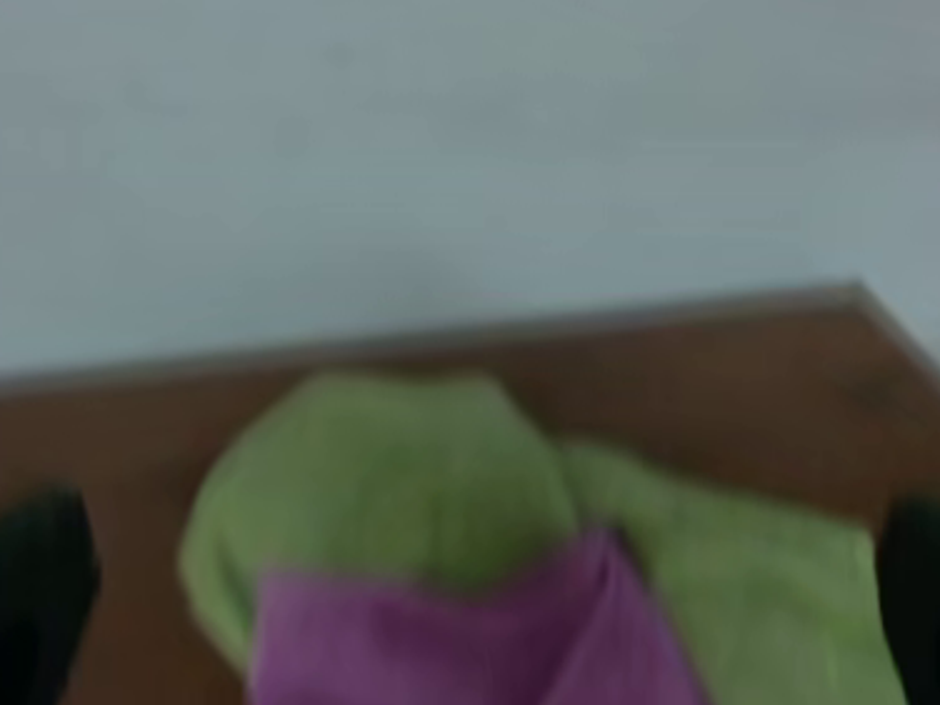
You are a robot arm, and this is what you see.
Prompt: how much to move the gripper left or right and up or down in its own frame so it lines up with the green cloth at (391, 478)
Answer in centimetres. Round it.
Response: left: 4 cm / down: 16 cm

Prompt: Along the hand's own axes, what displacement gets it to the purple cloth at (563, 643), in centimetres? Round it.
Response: right: 3 cm / down: 18 cm / forward: 14 cm

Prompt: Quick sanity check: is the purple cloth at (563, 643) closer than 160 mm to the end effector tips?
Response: nope

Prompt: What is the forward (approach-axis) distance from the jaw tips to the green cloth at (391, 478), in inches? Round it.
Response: about 8 in

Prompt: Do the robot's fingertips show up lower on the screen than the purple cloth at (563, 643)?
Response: nope

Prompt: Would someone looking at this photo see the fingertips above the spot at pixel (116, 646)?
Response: yep

